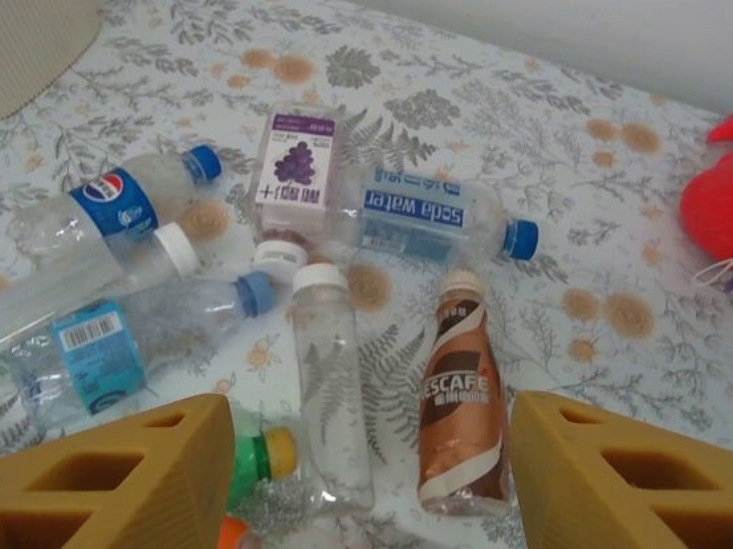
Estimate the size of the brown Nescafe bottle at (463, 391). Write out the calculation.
Physical size ≈ 16.4 cm
Opposite edges: (463, 271), (463, 515)
Apparent size = 515 − 271 = 244 px
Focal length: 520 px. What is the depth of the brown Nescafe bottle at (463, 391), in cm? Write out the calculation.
Depth = focal length × physical size ÷ apparent size = 520 × 16.4 ÷ 244 = 35.0 cm
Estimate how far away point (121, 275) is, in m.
0.353
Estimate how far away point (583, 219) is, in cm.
46.9
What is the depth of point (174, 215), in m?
0.413
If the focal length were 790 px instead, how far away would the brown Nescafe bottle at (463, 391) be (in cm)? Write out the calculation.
Depth = focal length × physical size ÷ apparent size = 790 × 16.4 ÷ 244 = 53.1 cm
